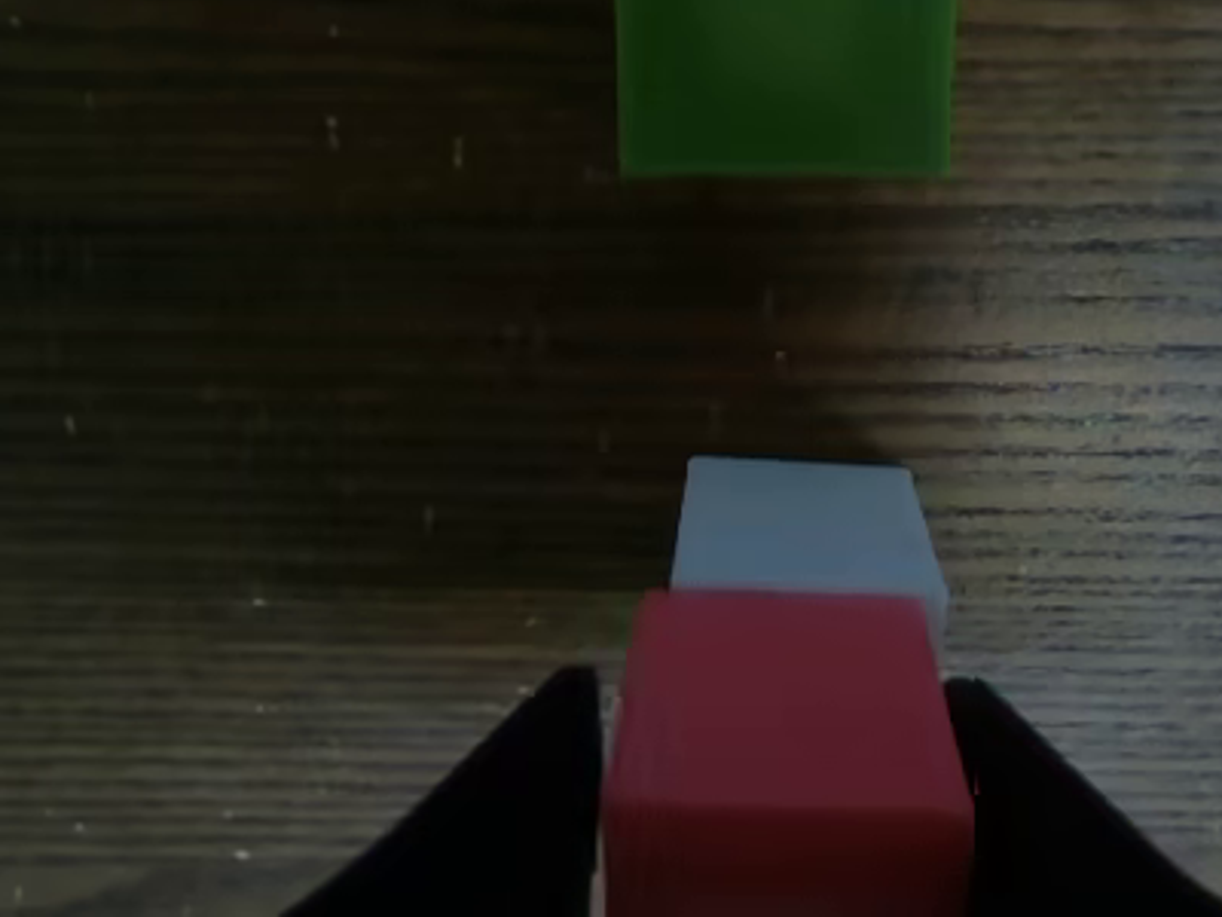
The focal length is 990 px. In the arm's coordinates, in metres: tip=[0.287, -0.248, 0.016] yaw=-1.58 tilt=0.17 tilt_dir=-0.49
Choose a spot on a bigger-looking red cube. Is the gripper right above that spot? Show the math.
Bigger-looking red cube: pixel (789, 811)
Where the gripper would land: (756, 596)
Error right in the image ~ 0.002 m
Error up in the image ~ 0.014 m, after correcting for the viewing angle (in raw pixels, the point is below the landing spot)
Image right, in the arm's axes = (cos(yaw), sin(yaw)) = (cos(-1.58), sin(-1.58)) = (-0.009, -1.000)
Image up, in the arm's axes = (-sin(yaw), cos(yaw)) = (1.000, -0.009)
Move = error right * image right + error up * image up = 0.002 * (-0.009, -1.000) + 0.014 * (1.000, -0.009) = (0.014, -0.002) m
Goal = tip + move = (0.287, -0.248) + (0.014, -0.002) = (0.301, -0.250) m
Distance to move = sqrt(0.014**2 + (-0.002)**2) = 0.014 m
Lined up (within 0.02 m)? 0.014 < 0.02, so yes
